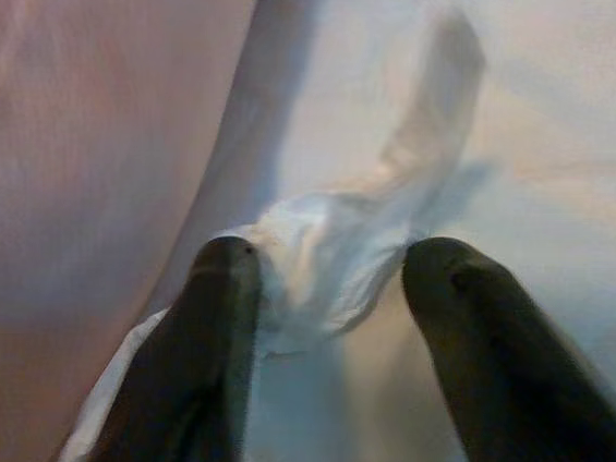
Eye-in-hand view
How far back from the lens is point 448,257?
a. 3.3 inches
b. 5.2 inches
a

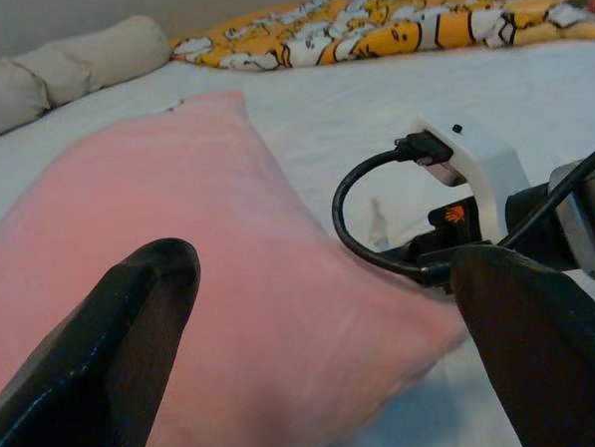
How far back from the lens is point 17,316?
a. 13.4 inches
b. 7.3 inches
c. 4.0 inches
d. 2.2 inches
b

